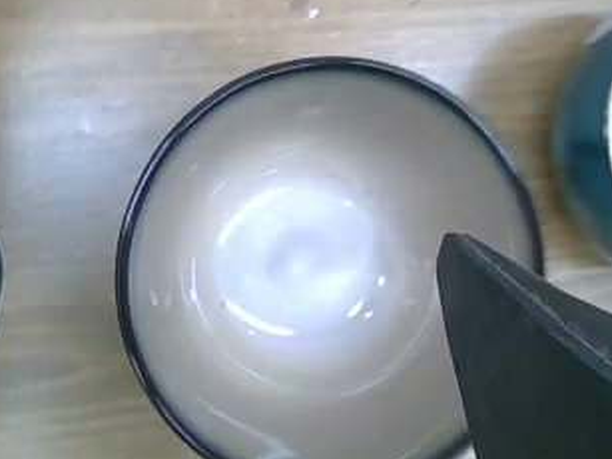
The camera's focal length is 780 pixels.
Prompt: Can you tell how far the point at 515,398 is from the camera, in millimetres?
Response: 114mm

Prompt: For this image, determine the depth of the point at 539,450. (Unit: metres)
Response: 0.105m

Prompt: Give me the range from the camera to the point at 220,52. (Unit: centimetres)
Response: 27.8cm

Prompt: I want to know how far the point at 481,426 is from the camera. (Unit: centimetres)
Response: 13.0cm

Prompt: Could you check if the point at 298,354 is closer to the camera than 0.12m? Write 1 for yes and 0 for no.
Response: 0

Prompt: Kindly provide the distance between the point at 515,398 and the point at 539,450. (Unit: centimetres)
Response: 1.0cm

